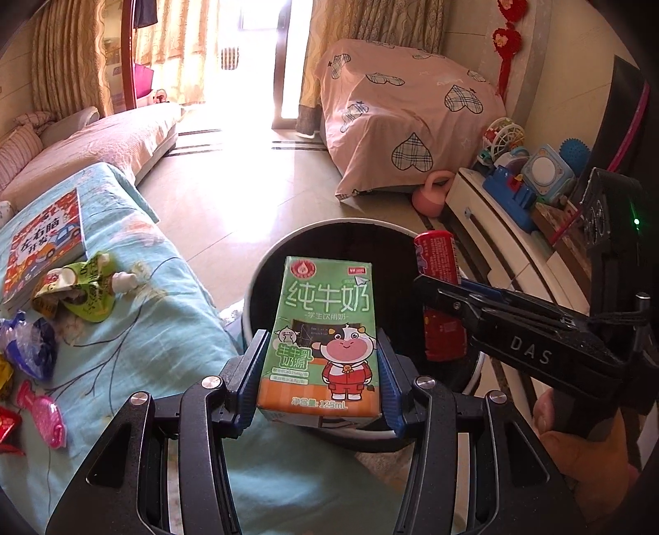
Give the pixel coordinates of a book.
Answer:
(43, 243)

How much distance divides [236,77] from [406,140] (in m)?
2.729

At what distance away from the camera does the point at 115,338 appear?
0.536 feet

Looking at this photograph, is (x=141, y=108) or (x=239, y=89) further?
(x=239, y=89)

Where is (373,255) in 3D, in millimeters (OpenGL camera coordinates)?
(61, 16, -273)

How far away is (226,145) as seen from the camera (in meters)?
1.640

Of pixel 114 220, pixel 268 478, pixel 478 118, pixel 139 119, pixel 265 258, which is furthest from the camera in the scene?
pixel 139 119

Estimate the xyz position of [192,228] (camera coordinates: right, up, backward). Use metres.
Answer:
(-0.540, 0.183, -1.004)

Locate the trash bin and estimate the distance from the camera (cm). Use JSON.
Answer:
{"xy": [264, 284], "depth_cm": 20.5}

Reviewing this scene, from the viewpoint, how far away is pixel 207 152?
1.537 meters

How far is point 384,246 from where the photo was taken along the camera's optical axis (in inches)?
10.39

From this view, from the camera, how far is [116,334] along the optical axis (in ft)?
0.545

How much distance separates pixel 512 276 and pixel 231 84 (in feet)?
11.204

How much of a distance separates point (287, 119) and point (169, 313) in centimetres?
212.4

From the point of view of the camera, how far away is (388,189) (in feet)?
3.861

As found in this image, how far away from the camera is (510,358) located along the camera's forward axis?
0.245ft

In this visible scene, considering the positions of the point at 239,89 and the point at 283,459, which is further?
the point at 239,89

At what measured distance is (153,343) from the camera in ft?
0.542

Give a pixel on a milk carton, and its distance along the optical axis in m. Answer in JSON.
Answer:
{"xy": [323, 336], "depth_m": 0.104}

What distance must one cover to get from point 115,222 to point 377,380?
1.174ft
